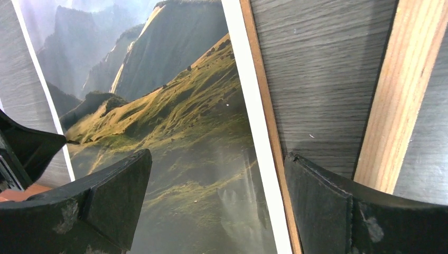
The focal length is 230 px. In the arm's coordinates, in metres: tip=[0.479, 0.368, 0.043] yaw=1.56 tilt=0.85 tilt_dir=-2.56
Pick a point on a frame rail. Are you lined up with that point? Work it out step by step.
Frame rail: at (401, 95)
Spot straight below the gripper: (233, 149)
Error right in the picture ≈ 0.093 m
Error up in the picture ≈ 0.042 m
Picture right, in the arm's axes = (cos(yaw), sin(yaw)) = (cos(1.56), sin(1.56)) = (0.011, 1.000)
Picture up, in the arm's axes = (-sin(yaw), cos(yaw)) = (-1.000, 0.011)
Move = error right * picture right + error up * picture up = 0.093 * (0.011, 1.000) + 0.042 * (-1.000, 0.011) = (-0.041, 0.093) m
Target = tip + move = (0.479, 0.368) + (-0.041, 0.093) = (0.438, 0.461) m
Distance to move = sqrt((-0.041)^2 + 0.093^2) = 0.102 m
Lined up (within 0.02 m)? 0.102 >= 0.02, so no
